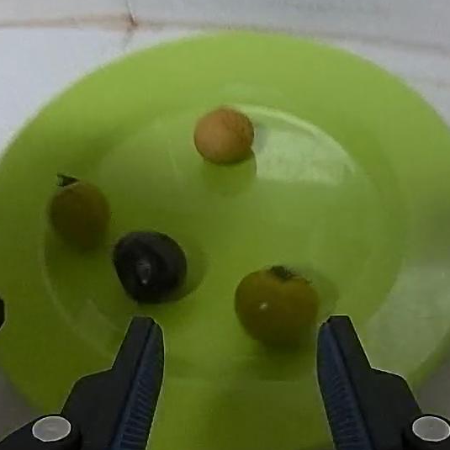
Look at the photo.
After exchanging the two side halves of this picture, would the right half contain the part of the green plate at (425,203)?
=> no
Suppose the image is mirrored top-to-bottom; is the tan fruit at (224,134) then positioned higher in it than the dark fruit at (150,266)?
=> no
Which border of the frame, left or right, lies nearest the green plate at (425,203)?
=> right
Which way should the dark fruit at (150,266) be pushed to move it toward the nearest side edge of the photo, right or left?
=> left
